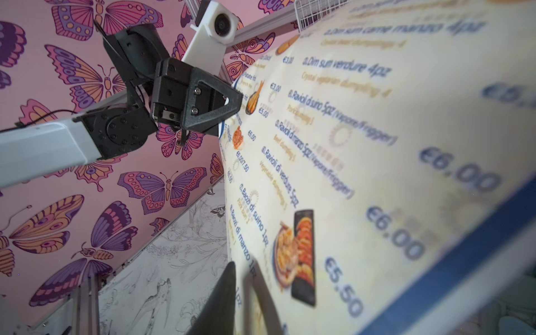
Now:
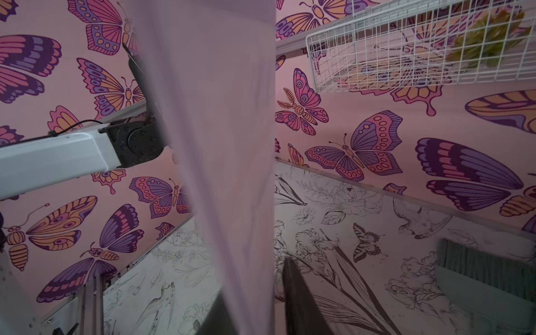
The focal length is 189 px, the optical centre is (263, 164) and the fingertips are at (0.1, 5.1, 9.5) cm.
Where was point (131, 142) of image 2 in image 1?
[110, 131]
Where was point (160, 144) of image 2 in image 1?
[144, 132]
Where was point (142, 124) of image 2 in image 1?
[122, 111]
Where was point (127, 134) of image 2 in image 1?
[106, 122]
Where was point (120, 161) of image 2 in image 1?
[100, 152]
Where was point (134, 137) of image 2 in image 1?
[114, 125]
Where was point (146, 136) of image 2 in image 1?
[128, 124]
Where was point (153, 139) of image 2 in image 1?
[135, 127]
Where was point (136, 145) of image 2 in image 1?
[116, 134]
